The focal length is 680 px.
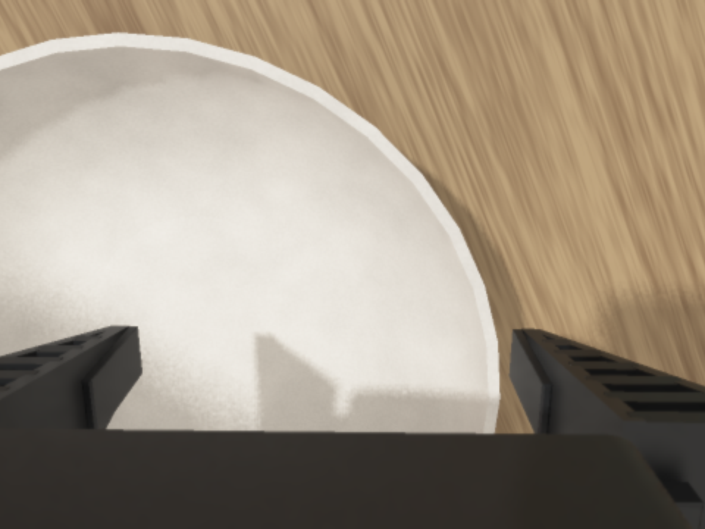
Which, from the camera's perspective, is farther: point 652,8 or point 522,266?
point 522,266

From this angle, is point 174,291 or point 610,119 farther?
point 174,291

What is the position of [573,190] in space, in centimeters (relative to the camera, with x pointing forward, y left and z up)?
(21.7, -7.1, 2.4)

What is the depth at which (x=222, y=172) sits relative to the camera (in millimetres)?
215

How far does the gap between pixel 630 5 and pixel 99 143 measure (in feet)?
0.54

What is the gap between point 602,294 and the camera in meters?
0.23

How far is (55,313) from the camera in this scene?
0.771 feet

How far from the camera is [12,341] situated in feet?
0.76

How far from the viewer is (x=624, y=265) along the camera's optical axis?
0.22m

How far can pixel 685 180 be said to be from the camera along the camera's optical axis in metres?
0.21

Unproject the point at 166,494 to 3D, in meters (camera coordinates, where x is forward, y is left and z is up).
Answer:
(0.076, 0.021, -0.026)

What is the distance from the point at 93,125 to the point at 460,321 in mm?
121

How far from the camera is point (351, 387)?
0.23 meters

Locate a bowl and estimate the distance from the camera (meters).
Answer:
(184, 241), 0.226 meters

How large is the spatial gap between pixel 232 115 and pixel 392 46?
54mm

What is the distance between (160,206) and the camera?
0.22 meters

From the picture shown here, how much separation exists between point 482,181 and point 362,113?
0.04 metres
